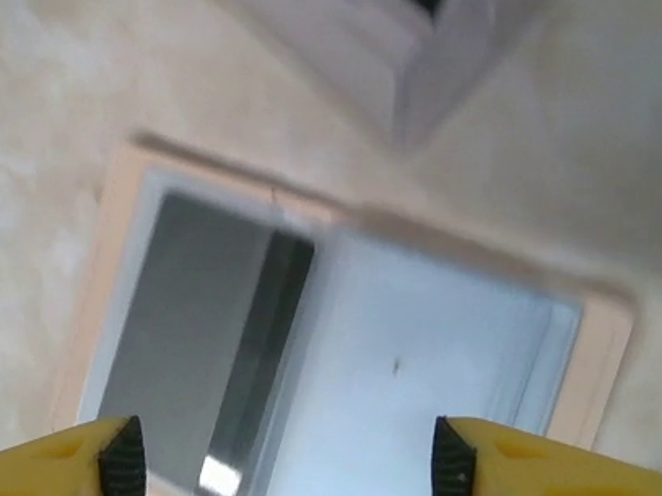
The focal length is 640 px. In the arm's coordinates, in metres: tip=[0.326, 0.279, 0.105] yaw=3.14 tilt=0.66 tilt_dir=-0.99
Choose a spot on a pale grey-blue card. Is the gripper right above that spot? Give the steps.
Pale grey-blue card: pixel (431, 379)
Going straight down, the gripper lands at: (411, 364)
Gap right in the image ≈ 0.005 m
Gap up in the image ≈ -0.003 m
Image right, in the arm's axes = (cos(yaw), sin(yaw)) = (cos(3.14), sin(3.14)) = (-1.000, 0.002)
Image up, in the arm's axes = (-sin(yaw), cos(yaw)) = (-0.002, -1.000)
Move = gap right * image right + gap up * image up = 0.005 * (-1.000, 0.002) + (-0.003) * (-0.002, -1.000) = (-0.005, 0.003) m
Target = tip + move = (0.326, 0.279) + (-0.005, 0.003) = (0.321, 0.282) m
Length of the move = sqrt((-0.005)^2 + 0.003^2) = 0.006 m
Lined up (within 0.02 m)? 0.006 < 0.02, so yes
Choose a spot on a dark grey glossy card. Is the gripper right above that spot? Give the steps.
Dark grey glossy card: pixel (179, 316)
Going straight down, the gripper lands at: (411, 364)
Gap right in the image ≈ -0.072 m
Gap up in the image ≈ 0.011 m
Image right, in the arm's axes = (cos(yaw), sin(yaw)) = (cos(3.14), sin(3.14)) = (-1.000, 0.002)
Image up, in the arm's axes = (-sin(yaw), cos(yaw)) = (-0.002, -1.000)
Move = gap right * image right + gap up * image up = -0.072 * (-1.000, 0.002) + 0.011 * (-0.002, -1.000) = (0.072, -0.011) m
Target = tip + move = (0.326, 0.279) + (0.072, -0.011) = (0.398, 0.268) m
Length of the move = sqrt(0.072^2 + (-0.011)^2) = 0.073 m
Lined up (within 0.02 m)? 0.073 >= 0.02, so no
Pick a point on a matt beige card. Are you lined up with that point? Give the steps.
Matt beige card: pixel (108, 278)
Going straight down, the gripper lands at: (411, 364)
Gap right in the image ≈ -0.099 m
Gap up in the image ≈ 0.022 m
Image right, in the arm's axes = (cos(yaw), sin(yaw)) = (cos(3.14), sin(3.14)) = (-1.000, 0.002)
Image up, in the arm's axes = (-sin(yaw), cos(yaw)) = (-0.002, -1.000)
Move = gap right * image right + gap up * image up = -0.099 * (-1.000, 0.002) + 0.022 * (-0.002, -1.000) = (0.099, -0.022) m
Target = tip + move = (0.326, 0.279) + (0.099, -0.022) = (0.425, 0.257) m
Length of the move = sqrt(0.099^2 + (-0.022)^2) = 0.101 m
Lined up (within 0.02 m)? 0.101 >= 0.02, so no
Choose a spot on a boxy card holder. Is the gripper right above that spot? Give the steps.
Boxy card holder: pixel (464, 54)
Going straight down, the gripper lands at: (411, 364)
Gap right in the image ≈ 0.017 m
Gap up in the image ≈ 0.080 m
Image right, in the arm's axes = (cos(yaw), sin(yaw)) = (cos(3.14), sin(3.14)) = (-1.000, 0.002)
Image up, in the arm's axes = (-sin(yaw), cos(yaw)) = (-0.002, -1.000)
Move = gap right * image right + gap up * image up = 0.017 * (-1.000, 0.002) + 0.080 * (-0.002, -1.000) = (-0.017, -0.080) m
Target = tip + move = (0.326, 0.279) + (-0.017, -0.080) = (0.309, 0.199) m
Length of the move = sqrt((-0.017)^2 + (-0.080)^2) = 0.082 m
Lined up (within 0.02 m)? 0.082 >= 0.02, so no
